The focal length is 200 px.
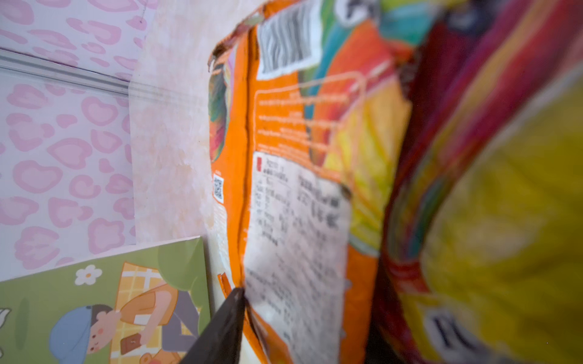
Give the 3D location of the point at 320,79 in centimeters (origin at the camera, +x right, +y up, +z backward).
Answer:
(0.8, 2.4, -5.0)

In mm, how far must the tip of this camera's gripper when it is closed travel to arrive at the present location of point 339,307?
51

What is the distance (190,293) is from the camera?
0.602ft

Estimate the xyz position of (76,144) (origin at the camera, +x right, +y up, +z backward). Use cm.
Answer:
(-53.6, 9.0, -51.1)

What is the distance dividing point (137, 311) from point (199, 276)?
0.05 meters

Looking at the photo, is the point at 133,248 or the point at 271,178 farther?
the point at 133,248

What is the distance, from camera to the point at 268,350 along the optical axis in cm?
8.0

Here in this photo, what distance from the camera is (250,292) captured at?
0.08 m

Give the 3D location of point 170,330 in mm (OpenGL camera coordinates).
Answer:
(-96, -112, -164)

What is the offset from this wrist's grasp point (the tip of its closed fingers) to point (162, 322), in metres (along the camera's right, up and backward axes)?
(-0.100, -0.053, -0.067)

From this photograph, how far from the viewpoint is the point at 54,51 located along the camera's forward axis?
0.44 meters

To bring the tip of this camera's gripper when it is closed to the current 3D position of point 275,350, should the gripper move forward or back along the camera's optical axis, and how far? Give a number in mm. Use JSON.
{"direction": "back", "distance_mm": 19}

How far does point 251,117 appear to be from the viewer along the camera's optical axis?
0.07 meters

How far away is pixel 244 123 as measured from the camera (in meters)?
0.07

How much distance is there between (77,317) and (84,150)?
570 millimetres

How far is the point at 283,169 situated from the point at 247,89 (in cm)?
3.2

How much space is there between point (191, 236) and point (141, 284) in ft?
0.26

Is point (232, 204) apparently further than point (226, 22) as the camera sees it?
No

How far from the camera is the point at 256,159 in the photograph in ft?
0.24

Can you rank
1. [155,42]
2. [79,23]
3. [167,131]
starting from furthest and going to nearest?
[79,23], [155,42], [167,131]

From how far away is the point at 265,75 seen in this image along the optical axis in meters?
0.07

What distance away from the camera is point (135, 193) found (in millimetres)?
490

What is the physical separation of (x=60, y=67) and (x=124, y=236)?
411 millimetres

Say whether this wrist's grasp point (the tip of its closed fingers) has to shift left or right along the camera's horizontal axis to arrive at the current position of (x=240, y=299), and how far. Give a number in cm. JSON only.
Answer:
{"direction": "left", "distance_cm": 2.0}

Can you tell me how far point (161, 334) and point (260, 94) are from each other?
0.19 meters

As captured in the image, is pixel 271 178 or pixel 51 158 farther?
pixel 51 158

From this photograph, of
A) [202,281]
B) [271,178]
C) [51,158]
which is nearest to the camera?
[271,178]
